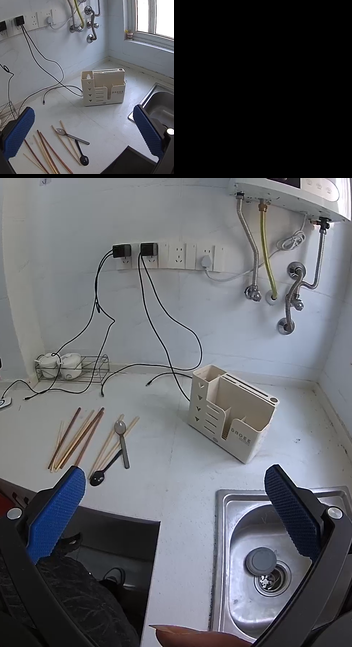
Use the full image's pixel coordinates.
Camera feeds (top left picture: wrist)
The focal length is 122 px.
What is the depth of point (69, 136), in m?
0.468
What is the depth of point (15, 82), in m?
0.599
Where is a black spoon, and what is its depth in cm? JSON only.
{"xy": [83, 157], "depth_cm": 37.6}
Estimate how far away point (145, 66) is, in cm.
82.9
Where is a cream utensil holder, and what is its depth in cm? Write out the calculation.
Location: (102, 88)
Opposite edges: (82, 89), (125, 85)
Span in pixels = sqrt((125 - 82)^2 + (89 - 85)^2) = 43 px
Actual span: about 20.8 cm
Depth = focal length * actual span / span in pixels = 122 * 20.8 / 43 = 59.0 cm
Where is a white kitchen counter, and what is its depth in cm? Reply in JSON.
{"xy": [105, 119], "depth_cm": 53.6}
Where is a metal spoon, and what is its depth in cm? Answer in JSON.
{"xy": [70, 135], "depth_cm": 47.2}
